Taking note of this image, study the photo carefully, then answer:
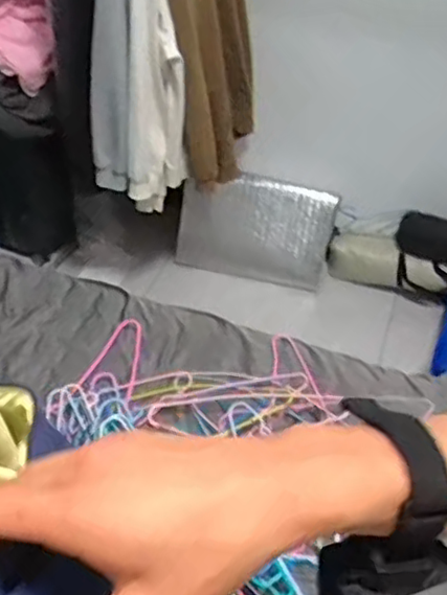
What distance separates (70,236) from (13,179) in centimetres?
28.0

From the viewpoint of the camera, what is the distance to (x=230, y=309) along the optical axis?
2358 millimetres

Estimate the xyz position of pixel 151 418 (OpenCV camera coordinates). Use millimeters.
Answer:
(-137, 229, 1286)

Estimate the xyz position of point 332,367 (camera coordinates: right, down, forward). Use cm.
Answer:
(23.1, 14.7, 140.4)

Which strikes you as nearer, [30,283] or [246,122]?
[30,283]

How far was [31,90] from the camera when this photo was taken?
1.838 m

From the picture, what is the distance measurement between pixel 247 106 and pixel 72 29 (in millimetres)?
613

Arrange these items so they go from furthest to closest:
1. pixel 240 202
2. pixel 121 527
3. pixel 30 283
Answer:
pixel 240 202 → pixel 30 283 → pixel 121 527

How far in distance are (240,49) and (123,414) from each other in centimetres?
119.8

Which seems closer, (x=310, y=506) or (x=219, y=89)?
(x=310, y=506)

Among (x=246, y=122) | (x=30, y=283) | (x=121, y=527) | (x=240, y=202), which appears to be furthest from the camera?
(x=240, y=202)

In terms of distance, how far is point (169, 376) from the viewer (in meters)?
1.398

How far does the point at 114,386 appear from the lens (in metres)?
1.359

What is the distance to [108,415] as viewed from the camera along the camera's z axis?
1.274m

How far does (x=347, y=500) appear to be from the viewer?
0.297 metres

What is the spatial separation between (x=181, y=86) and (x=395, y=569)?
145.4cm

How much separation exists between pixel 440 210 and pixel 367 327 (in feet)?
1.496

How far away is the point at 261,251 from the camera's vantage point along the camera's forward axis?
2.236m

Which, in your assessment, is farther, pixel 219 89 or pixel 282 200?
pixel 282 200

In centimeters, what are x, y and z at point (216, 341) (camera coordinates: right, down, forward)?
(-1.5, 9.4, 143.8)

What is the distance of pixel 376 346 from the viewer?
2.180 meters

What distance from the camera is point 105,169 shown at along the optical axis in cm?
176.8

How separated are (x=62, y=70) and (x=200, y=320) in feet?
2.529
